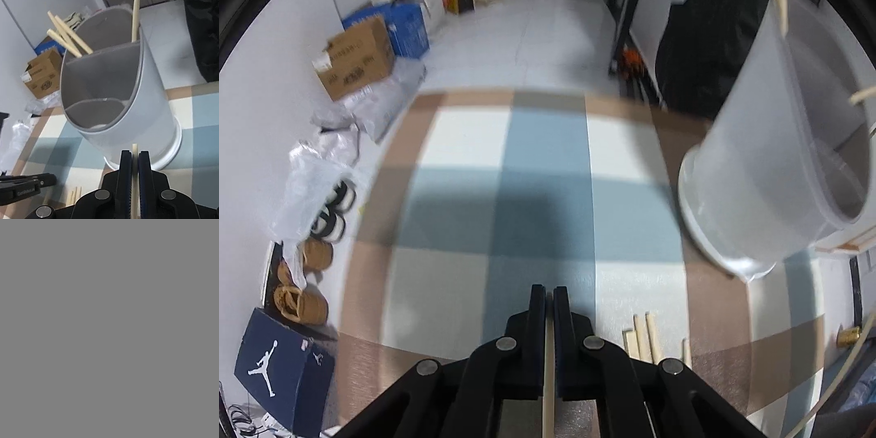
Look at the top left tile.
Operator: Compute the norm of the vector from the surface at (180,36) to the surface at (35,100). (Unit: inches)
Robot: The segment joining the surface at (180,36) and the surface at (35,100) has a length of 44.8 in.
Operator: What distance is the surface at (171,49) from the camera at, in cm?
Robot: In this image, the depth of the surface at (171,49) is roughly 120.3 cm.
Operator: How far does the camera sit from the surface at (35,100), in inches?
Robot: Relative to the camera, the surface at (35,100) sits at a depth of 49.2 in.
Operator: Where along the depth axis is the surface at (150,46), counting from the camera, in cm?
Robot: The surface at (150,46) lies at roughly 135.2 cm from the camera.
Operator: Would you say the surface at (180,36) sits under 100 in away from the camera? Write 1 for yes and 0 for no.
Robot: 1
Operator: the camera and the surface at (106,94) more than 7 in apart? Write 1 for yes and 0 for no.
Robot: 1
